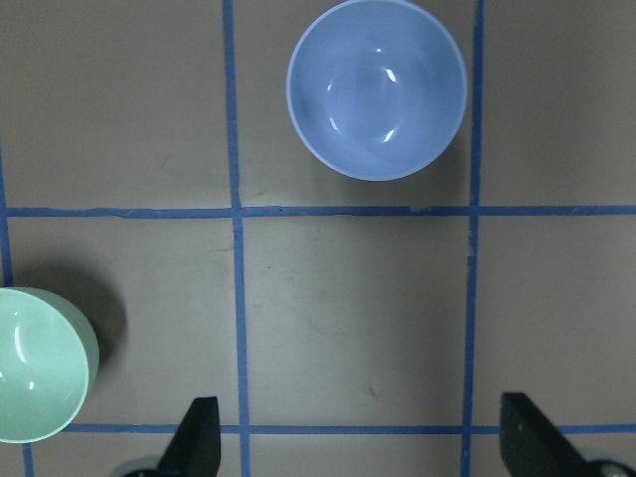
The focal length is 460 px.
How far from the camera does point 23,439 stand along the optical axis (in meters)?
0.432

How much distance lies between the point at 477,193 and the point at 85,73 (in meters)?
0.405

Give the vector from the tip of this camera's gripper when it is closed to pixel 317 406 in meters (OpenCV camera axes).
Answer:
(-0.016, 0.123, 0.339)

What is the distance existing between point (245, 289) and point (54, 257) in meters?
0.201

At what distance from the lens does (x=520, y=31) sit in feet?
1.457

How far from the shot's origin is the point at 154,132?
0.458 m

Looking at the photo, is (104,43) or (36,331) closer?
(104,43)

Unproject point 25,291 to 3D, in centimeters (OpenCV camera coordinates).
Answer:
(-27.0, 4.7, 42.0)

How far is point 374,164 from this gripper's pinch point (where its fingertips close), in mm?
297

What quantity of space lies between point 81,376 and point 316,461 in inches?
10.45

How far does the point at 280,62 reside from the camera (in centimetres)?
44.8

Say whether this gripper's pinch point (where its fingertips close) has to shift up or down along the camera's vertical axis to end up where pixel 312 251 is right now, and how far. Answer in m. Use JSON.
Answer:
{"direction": "up", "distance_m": 0.046}

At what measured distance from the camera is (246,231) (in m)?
0.472

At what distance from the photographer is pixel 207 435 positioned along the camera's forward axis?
133 millimetres

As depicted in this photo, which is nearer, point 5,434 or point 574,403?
point 5,434

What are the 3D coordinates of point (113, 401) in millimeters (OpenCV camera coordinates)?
(-224, 175, 499)

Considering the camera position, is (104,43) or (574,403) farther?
(574,403)

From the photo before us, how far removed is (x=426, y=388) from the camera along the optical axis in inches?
19.52

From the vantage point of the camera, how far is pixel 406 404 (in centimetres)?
49.9

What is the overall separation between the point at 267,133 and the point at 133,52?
15.1 centimetres

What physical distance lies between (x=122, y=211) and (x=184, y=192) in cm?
6.7

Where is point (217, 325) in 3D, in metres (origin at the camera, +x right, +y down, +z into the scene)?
(-0.109, 0.090, 0.486)

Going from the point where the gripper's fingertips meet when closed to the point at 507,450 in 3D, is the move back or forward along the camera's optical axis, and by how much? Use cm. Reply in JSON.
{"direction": "back", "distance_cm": 2.0}

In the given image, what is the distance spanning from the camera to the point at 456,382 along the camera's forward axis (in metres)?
0.495

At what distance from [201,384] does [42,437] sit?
0.151 metres
